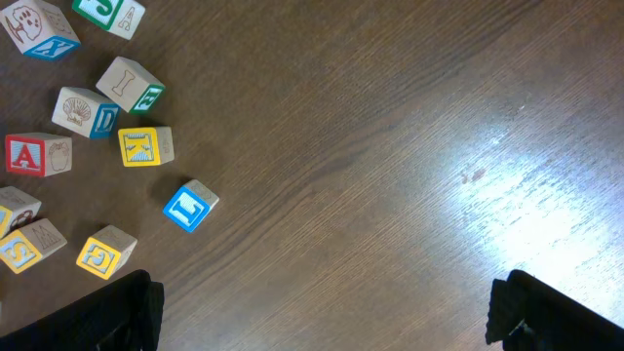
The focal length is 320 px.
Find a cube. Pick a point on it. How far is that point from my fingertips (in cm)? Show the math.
Where the fingertips would meet: at (308, 290), depth ≈ 9.5 cm
Cube: at (37, 150), depth ≈ 25.3 cm
Forward = object depth − fingertip depth = 25.3 − 9.5 = 15.8 cm
Right of the fingertips ≈ -22.0 cm
Down from the fingertips ≈ -5.4 cm
Distance = √(forward² + right² + down²) = √(15.8² + (-22.0)² + (-5.4)²) = 27.6 cm
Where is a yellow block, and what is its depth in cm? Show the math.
Pixel: (98, 258)
Opposite edges: (82, 250), (115, 266)
Apparent size = √((115 − 82)² + (266 − 250)²) = 37 px
Real size ≈ 3.1 cm
Distance = focal length × real size ÷ apparent size = 320 × 3.1 ÷ 37 = 26.8 cm
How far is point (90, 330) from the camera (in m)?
0.07
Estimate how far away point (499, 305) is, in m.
0.09
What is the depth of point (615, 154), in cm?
30.0
